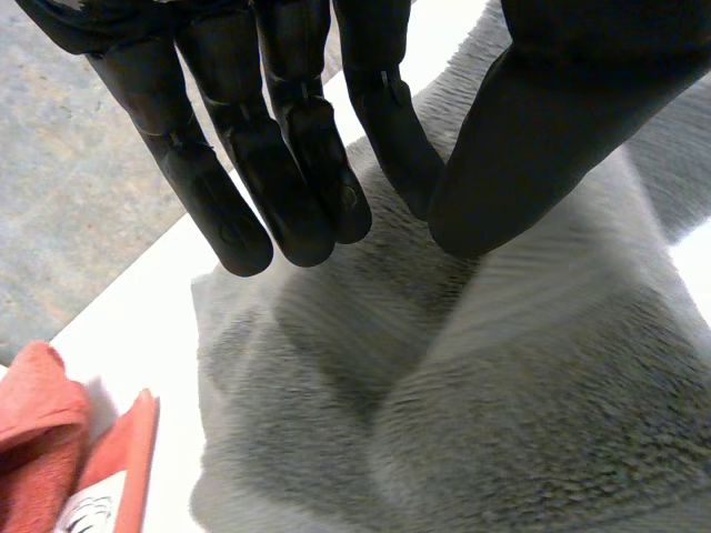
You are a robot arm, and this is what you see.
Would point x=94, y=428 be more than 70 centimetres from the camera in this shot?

No.

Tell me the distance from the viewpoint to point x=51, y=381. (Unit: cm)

~26.6 centimetres.

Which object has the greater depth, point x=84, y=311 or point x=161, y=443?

Point x=84, y=311.

